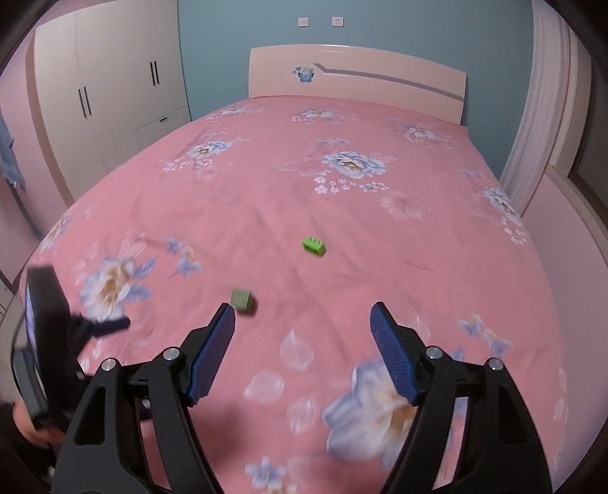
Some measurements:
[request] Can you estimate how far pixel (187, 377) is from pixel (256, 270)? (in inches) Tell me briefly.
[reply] It comes to 14.6 in.
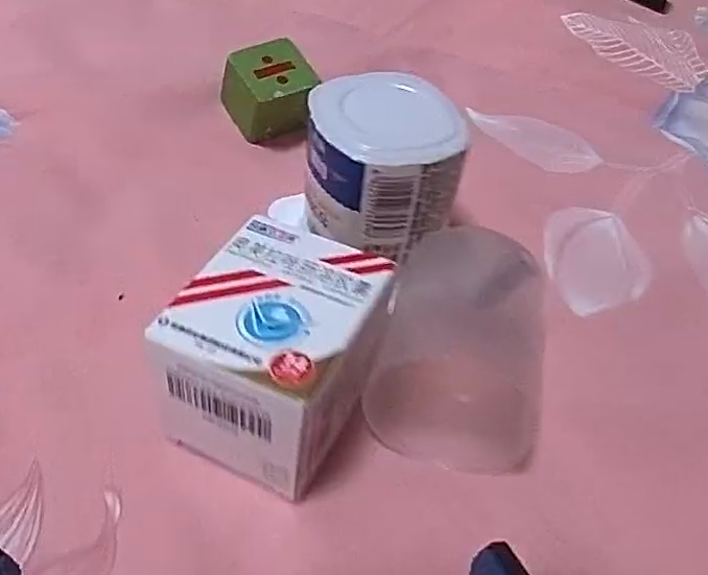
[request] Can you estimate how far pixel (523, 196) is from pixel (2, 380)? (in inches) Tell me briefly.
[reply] It comes to 8.2 in.
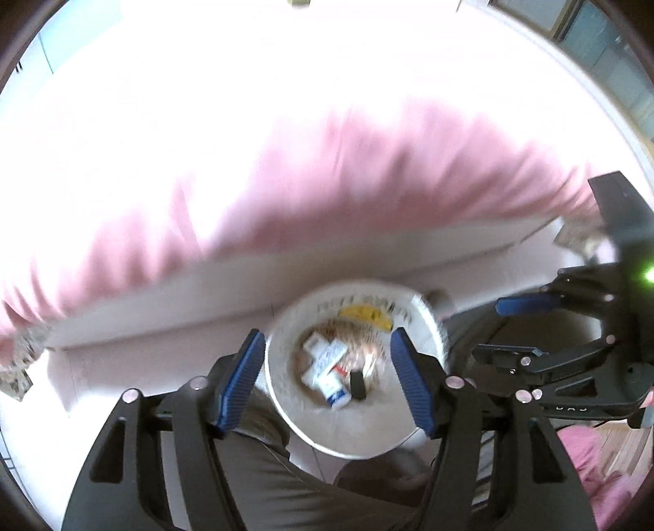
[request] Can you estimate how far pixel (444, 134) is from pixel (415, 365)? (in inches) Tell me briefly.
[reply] It comes to 4.4 in.
